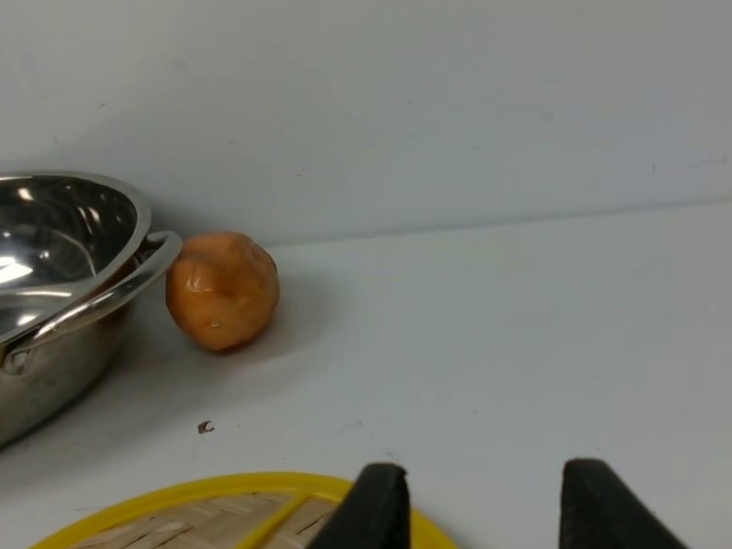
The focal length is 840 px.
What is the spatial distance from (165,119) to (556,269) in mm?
257

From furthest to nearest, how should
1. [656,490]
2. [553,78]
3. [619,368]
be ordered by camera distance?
[553,78]
[619,368]
[656,490]

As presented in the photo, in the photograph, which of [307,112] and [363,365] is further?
[307,112]

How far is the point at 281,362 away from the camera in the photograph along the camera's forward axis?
0.442 meters

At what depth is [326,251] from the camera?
54.3cm

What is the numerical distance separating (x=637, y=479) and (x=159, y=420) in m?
0.227

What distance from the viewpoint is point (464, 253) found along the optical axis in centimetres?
50.9

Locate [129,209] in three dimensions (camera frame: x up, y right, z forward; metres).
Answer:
(0.035, -0.128, 0.480)

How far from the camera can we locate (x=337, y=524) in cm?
9.6

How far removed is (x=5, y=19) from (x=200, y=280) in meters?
0.212

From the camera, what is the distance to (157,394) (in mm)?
437

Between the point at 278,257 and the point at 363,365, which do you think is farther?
the point at 278,257

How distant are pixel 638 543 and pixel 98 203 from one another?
47.0cm

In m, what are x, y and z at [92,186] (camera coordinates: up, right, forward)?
(0.051, -0.159, 0.517)

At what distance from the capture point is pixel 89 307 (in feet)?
1.247

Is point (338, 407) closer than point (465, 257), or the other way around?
point (338, 407)

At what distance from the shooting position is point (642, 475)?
324mm

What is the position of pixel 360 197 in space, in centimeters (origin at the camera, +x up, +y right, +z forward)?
(5.0, -0.3, 54.9)

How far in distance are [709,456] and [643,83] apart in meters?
0.247

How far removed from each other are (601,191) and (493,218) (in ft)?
0.232

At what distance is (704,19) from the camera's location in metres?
0.463

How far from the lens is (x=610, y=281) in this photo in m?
0.453

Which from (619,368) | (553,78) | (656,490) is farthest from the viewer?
(553,78)
